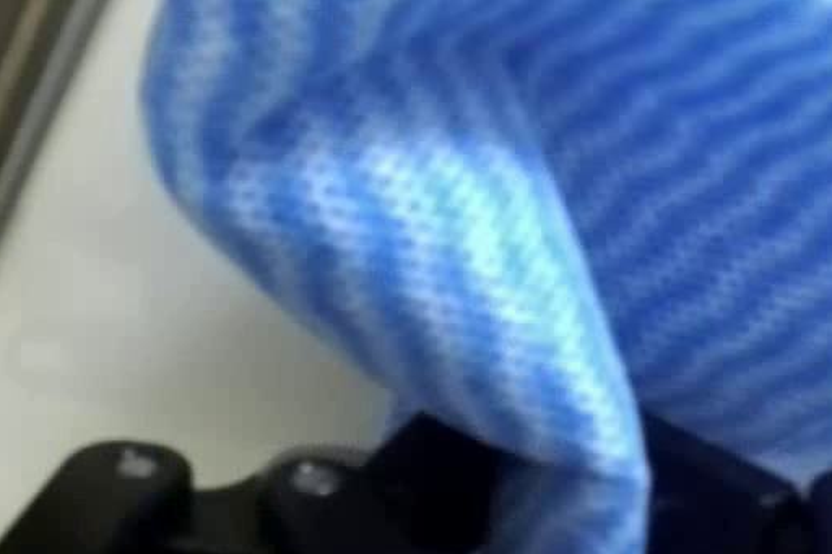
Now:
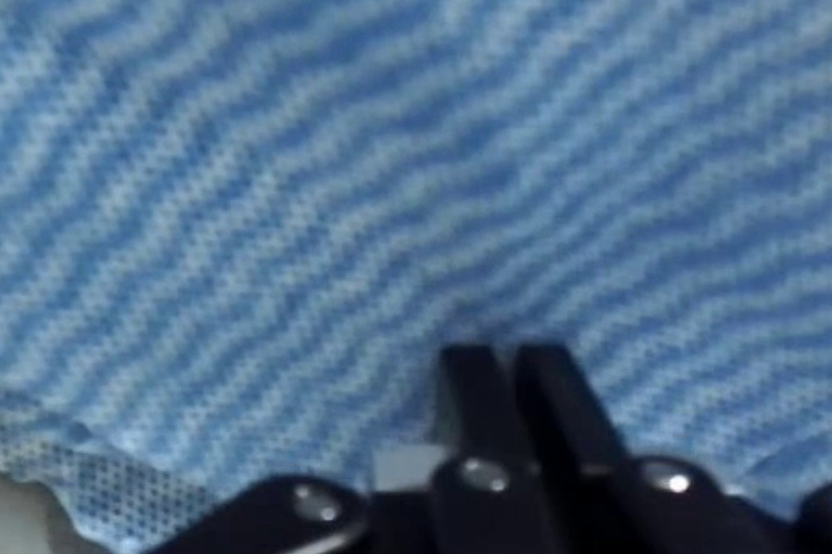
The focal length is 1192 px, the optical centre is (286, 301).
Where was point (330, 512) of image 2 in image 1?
on the gripper
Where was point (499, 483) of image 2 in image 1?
on the gripper
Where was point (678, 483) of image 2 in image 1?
on the gripper
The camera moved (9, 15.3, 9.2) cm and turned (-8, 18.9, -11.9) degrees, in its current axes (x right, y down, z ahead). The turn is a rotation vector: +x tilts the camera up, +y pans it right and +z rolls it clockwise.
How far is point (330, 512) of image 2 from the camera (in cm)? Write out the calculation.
Match in image 1: it moves with the camera, so can't triangulate
Depth ~ 11.8 cm
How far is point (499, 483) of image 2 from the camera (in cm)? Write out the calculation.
Match in image 1: it moves with the camera, so can't triangulate
Depth ~ 12.6 cm
